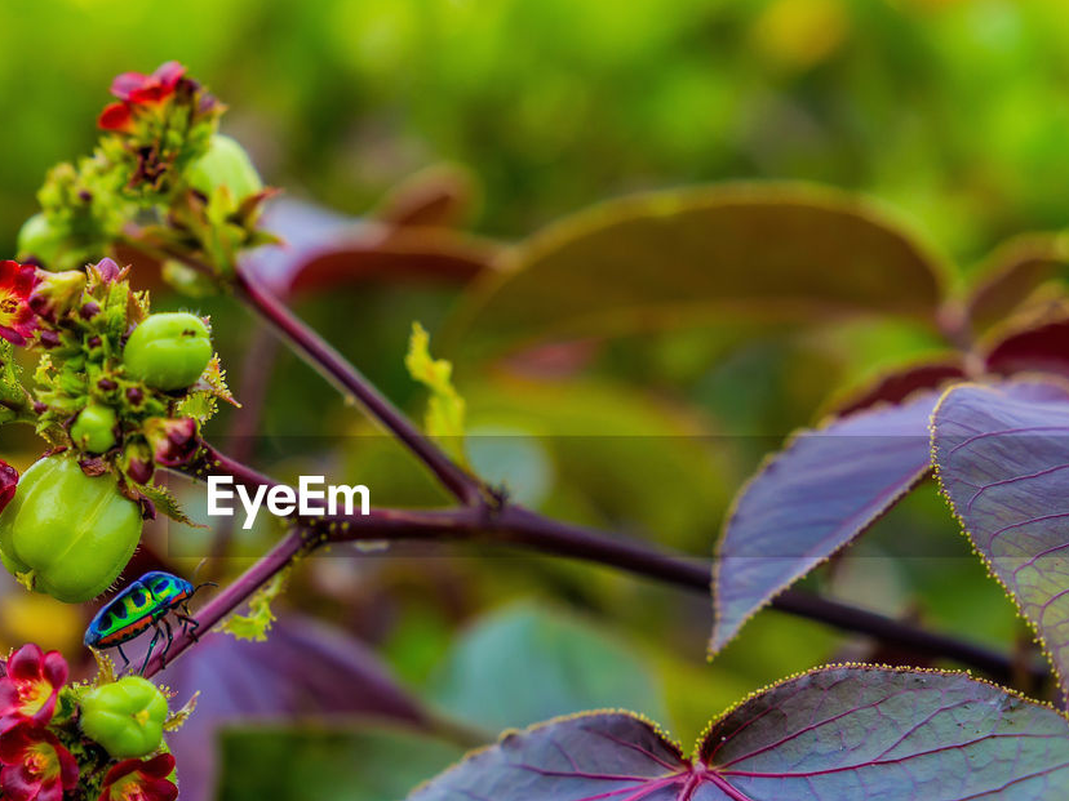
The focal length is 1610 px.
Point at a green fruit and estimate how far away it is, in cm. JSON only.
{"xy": [67, 532], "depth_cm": 12.9}
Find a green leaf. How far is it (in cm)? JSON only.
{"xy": [704, 268], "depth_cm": 23.1}
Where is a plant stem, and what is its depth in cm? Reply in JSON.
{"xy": [356, 388], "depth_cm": 15.9}
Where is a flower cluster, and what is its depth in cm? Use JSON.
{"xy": [61, 747], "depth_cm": 12.6}
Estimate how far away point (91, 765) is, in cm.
12.9
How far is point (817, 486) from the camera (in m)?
0.15
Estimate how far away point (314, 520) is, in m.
0.14
